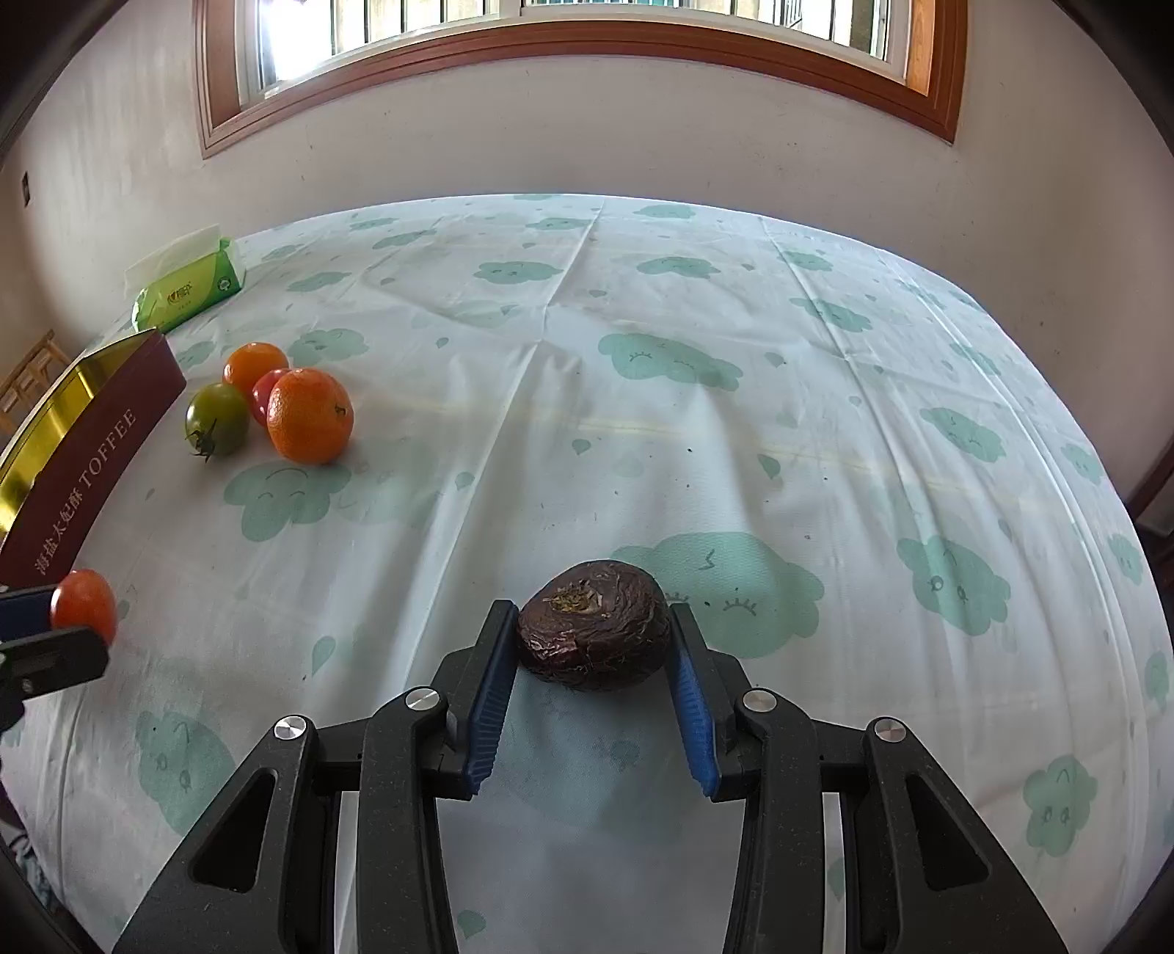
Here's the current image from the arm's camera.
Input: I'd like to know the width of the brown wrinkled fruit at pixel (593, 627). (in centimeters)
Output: 3.6 cm
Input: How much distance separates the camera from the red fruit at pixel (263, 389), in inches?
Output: Close to 6.5 in.
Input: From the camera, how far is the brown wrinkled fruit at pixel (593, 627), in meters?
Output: The camera is 0.100 m from the brown wrinkled fruit at pixel (593, 627).
